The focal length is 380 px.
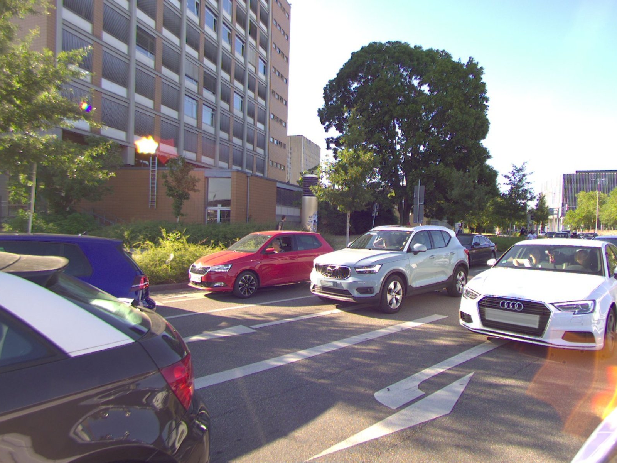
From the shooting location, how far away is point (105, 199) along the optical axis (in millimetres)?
29596

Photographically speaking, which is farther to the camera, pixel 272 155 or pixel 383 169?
pixel 272 155

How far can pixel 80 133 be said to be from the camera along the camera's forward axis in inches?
1138

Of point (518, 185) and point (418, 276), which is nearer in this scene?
point (418, 276)

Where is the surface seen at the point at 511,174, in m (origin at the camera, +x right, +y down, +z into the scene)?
(17.31, -4.66, 32.43)

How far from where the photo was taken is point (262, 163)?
5856 centimetres

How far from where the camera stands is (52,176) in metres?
23.4

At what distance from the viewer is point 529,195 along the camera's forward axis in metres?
32.2

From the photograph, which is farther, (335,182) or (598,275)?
(335,182)

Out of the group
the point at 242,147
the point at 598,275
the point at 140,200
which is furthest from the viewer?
the point at 242,147

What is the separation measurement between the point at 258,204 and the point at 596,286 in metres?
26.8

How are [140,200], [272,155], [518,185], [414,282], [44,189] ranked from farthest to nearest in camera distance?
1. [272,155]
2. [518,185]
3. [140,200]
4. [44,189]
5. [414,282]

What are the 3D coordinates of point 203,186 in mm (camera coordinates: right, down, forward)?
(-7653, -3139, 27828)

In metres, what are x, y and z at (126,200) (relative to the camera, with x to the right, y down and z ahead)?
(-13.86, -2.27, 29.20)

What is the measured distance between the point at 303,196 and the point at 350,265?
1590 centimetres

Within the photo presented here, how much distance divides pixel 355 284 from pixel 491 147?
3260 centimetres

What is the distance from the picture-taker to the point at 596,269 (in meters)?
5.66

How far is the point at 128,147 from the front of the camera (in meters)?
33.0

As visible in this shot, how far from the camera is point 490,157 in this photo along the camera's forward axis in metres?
34.4

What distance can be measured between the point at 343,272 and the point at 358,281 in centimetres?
37

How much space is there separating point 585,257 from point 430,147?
28.9 metres

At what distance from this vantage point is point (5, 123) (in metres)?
7.68

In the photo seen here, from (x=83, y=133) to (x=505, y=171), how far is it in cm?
3443
